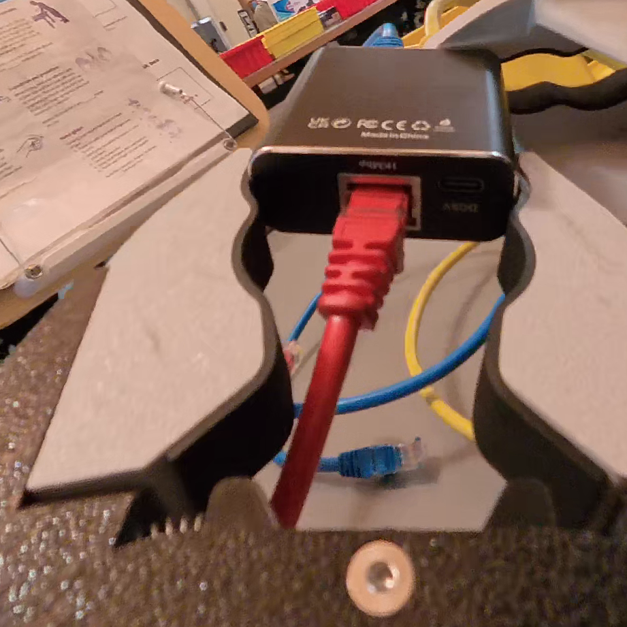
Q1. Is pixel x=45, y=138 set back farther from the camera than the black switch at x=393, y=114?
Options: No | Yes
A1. Yes

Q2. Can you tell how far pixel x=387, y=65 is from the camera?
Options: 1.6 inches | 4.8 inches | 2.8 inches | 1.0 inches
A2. 4.8 inches

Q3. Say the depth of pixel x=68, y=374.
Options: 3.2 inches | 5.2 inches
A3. 3.2 inches

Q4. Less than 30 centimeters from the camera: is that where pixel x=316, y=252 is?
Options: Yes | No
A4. No

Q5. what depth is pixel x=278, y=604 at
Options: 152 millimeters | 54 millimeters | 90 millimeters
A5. 54 millimeters

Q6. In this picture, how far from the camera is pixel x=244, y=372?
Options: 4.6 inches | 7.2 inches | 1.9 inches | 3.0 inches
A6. 3.0 inches

